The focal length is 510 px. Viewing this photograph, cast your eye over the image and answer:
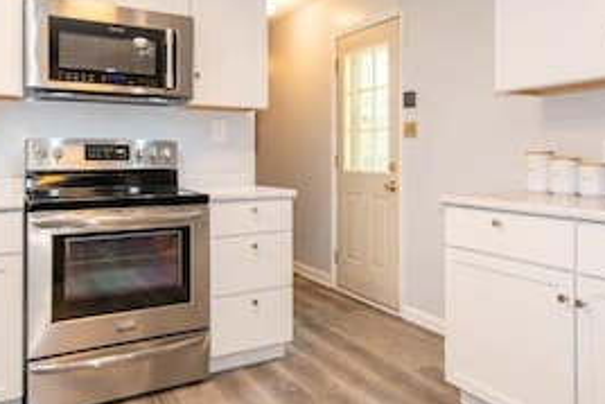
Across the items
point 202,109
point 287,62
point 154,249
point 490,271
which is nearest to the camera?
point 490,271

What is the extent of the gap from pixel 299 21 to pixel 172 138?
2287 millimetres

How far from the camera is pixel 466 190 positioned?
305 cm

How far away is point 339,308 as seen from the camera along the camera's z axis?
13.0ft

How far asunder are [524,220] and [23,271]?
6.89ft

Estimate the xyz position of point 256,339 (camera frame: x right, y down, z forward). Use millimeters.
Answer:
(-235, 719, 2886)

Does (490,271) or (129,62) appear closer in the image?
(490,271)

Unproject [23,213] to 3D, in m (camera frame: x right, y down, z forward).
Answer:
(-1.19, 0.03, 2.29)

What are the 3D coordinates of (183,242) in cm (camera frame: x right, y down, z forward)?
(-58, 18, 261)

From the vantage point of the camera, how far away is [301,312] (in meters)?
3.86

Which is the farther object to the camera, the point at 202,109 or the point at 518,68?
the point at 202,109

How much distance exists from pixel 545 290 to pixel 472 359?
0.53 m

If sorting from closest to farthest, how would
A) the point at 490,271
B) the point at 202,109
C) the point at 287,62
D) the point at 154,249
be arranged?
1. the point at 490,271
2. the point at 154,249
3. the point at 202,109
4. the point at 287,62

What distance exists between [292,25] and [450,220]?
3318mm

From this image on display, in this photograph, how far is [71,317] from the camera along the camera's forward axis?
2386mm

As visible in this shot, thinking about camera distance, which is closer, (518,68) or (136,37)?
(518,68)

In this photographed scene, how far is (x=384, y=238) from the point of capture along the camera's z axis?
12.5ft

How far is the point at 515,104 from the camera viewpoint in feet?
8.79

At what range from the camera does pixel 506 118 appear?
108 inches

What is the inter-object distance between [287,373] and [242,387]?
26 cm

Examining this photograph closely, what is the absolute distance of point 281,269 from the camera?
292 cm

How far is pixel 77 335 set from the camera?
2.40 metres

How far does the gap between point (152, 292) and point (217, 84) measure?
1218mm
